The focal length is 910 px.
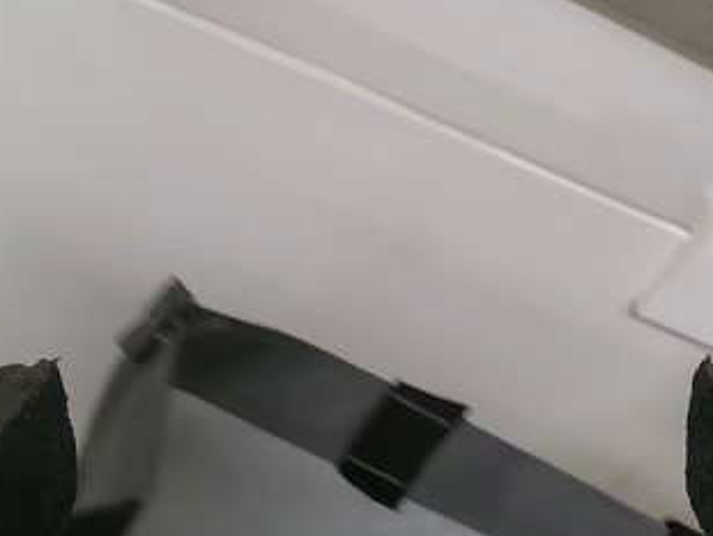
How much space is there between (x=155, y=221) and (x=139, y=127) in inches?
2.00

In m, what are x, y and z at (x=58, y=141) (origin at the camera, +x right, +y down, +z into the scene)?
(-0.129, -0.054, 0.411)

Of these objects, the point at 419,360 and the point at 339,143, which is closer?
the point at 339,143

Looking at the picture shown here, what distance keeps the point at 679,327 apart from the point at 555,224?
0.302 feet

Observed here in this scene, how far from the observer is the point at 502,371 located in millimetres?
476

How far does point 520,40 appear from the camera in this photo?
54.8 cm

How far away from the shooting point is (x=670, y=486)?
0.49m

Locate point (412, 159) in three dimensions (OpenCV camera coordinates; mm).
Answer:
(25, -47, 398)

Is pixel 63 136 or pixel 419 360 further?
pixel 419 360

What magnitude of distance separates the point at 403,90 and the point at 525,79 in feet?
0.25

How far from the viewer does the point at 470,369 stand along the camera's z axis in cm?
47.7

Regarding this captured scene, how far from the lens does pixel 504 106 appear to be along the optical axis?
0.58 meters

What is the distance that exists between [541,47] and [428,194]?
191 millimetres

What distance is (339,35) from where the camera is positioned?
560mm

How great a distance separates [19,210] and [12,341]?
93mm

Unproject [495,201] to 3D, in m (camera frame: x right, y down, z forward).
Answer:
(0.063, -0.030, 0.407)

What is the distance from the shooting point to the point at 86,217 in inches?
17.23

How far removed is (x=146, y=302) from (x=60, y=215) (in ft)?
0.20

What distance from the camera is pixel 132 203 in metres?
0.43

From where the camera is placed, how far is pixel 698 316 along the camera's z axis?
0.44 meters
